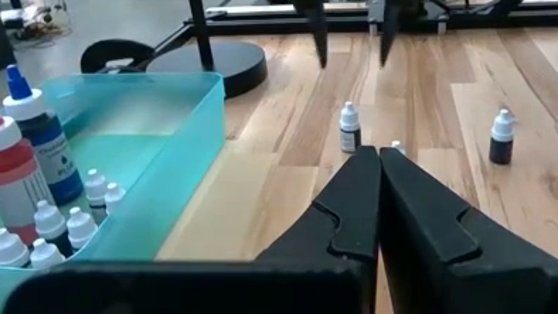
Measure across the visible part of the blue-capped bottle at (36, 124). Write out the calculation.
Real span ≈ 11.2 cm
Edges: (7, 71), (77, 197)
Span in the image = √((77 − 7)² + (197 − 71)²) = 144 px
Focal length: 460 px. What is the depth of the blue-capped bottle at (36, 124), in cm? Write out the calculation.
Distance from the camera = focal length × real span ÷ span in the image = 460 × 11.2 ÷ 144 = 35.8 cm
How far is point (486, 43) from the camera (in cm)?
66.9
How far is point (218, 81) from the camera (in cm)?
43.7
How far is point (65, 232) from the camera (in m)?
0.30
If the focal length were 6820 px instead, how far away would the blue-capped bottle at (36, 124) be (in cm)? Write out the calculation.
Distance from the camera = focal length × real span ÷ span in the image = 6820 × 11.2 ÷ 144 = 530.4 cm
